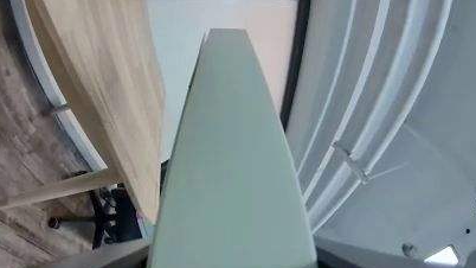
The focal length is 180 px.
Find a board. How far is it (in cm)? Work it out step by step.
Position in the image: (230, 202)
Edges: (163, 185), (304, 209)
Apparent size = √((304 − 163)² + (209 − 185)²) = 143 px
Real size ≈ 7.6 cm
Depth = focal length × real size ÷ apparent size = 180 × 7.6 ÷ 143 = 9.6 cm
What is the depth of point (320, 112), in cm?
129.2
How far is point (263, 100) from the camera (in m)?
0.131
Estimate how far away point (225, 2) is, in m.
0.916
